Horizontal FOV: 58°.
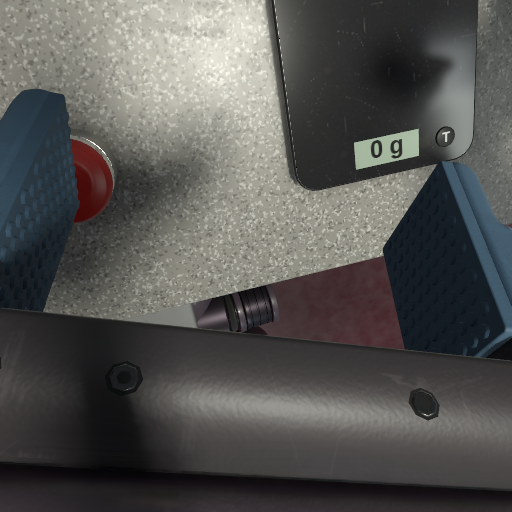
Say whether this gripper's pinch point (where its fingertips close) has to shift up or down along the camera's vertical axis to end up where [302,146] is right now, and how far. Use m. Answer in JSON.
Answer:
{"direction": "up", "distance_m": 0.072}

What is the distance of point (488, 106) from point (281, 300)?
114.9 centimetres

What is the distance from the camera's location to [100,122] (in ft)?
1.211

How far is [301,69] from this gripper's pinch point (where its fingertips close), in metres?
0.271

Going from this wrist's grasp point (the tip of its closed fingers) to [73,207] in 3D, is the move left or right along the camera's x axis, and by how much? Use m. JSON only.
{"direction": "left", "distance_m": 0.048}

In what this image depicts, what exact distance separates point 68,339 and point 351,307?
5.211ft

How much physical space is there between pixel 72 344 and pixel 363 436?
0.042 metres

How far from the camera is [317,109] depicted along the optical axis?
0.381 metres

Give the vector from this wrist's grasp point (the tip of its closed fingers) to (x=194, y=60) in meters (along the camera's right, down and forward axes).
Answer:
(-0.047, -0.134, 0.235)

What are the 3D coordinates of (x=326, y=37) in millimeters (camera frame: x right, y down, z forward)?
(55, -170, 361)

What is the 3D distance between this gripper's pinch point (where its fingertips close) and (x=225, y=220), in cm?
29.4

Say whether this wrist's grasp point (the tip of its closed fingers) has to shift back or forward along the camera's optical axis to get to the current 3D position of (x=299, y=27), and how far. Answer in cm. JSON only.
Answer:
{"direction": "forward", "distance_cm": 22.4}

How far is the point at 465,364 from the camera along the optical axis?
74 mm

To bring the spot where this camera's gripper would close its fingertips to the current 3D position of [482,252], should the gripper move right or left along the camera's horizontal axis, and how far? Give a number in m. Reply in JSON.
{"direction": "right", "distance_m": 0.052}

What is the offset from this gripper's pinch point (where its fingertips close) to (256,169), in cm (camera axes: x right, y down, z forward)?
(0.2, -5.6, 27.9)

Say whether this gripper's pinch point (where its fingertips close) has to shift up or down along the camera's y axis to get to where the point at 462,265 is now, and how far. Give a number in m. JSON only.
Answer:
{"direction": "down", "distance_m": 0.022}

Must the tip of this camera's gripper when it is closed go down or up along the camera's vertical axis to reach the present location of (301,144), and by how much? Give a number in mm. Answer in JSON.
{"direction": "up", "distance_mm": 74}

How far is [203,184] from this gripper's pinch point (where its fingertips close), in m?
0.282

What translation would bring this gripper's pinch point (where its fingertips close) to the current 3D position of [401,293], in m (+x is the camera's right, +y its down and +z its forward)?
(0.044, 0.031, 0.004)

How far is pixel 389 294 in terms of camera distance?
161.2 centimetres
